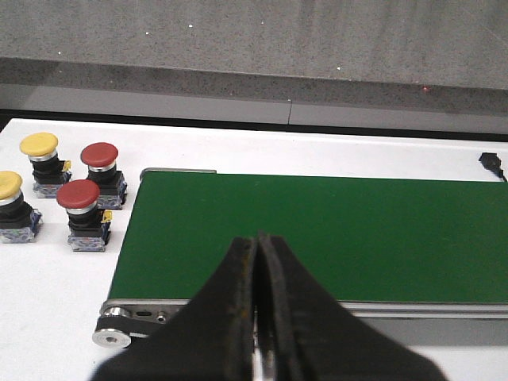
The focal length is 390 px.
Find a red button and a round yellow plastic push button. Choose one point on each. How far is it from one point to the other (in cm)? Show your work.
Red button: at (98, 155), depth ≈ 41.7 cm
Round yellow plastic push button: at (37, 144), depth ≈ 42.5 cm
Gap across the image ≈ 6.8 cm
Depth gap = 42.5 - 41.7 = 0.8 cm
Straight-line distance = √(gap across the image² + depth gap²) = √(6.8² + 0.8²) = 6.8 cm
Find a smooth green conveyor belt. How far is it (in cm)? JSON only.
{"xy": [379, 240], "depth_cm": 36.3}
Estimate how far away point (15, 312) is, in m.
0.357
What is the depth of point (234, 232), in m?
0.359
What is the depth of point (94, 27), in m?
0.615
